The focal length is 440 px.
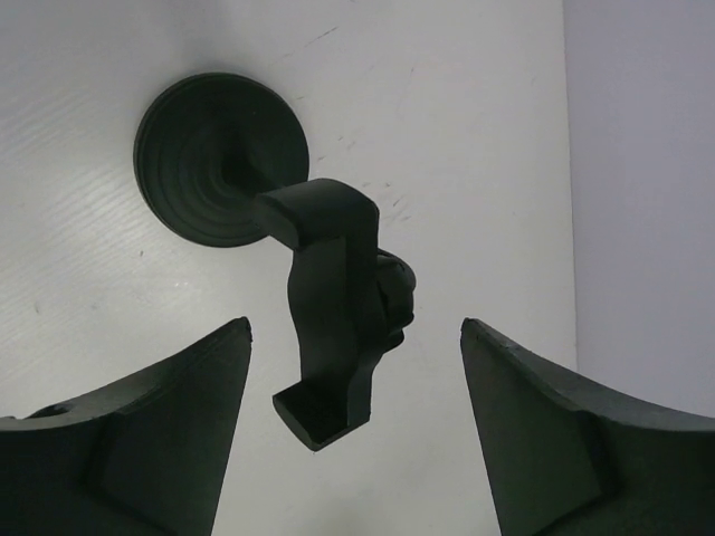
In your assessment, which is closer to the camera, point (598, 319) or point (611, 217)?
point (611, 217)

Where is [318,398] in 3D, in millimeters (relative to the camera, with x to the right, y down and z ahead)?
(-14, 42, 149)

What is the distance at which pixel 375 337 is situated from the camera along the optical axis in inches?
5.14

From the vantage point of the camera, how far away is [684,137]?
0.358m

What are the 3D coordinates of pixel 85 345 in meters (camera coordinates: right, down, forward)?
(-0.183, 0.047, 0.290)

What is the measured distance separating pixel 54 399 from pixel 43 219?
0.419 feet

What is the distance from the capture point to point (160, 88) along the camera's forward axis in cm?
25.2

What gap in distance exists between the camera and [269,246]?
33.2cm

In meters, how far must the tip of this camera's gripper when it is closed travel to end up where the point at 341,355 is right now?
0.019

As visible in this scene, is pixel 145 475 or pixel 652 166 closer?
pixel 145 475

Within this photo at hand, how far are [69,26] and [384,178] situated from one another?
0.225 metres

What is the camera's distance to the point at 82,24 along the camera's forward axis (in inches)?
8.72

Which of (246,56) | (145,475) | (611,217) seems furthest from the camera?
(611,217)

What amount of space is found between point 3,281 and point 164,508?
0.239 meters

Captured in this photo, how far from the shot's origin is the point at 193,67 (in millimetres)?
256

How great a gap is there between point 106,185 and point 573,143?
430 mm

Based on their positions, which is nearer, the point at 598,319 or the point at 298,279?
the point at 298,279

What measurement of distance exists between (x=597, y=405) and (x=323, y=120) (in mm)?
281

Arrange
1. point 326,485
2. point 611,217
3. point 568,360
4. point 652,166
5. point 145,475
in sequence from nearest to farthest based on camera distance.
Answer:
1. point 145,475
2. point 652,166
3. point 611,217
4. point 326,485
5. point 568,360

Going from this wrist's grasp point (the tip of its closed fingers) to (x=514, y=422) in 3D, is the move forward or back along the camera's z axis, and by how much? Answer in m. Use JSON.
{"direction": "back", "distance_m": 0.052}

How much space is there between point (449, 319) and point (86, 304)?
0.349 meters

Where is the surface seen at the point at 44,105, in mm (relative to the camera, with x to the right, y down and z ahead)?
(-166, -89, 227)

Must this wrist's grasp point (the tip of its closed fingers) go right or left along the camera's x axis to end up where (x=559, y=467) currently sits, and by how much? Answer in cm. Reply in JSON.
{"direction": "right", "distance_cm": 3.6}

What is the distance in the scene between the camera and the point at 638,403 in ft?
0.249

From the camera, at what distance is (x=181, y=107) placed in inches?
9.87

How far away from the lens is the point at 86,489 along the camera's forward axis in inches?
2.44

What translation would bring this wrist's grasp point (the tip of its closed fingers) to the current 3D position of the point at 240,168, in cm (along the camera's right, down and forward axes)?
(-7.6, -8.7, 13.6)
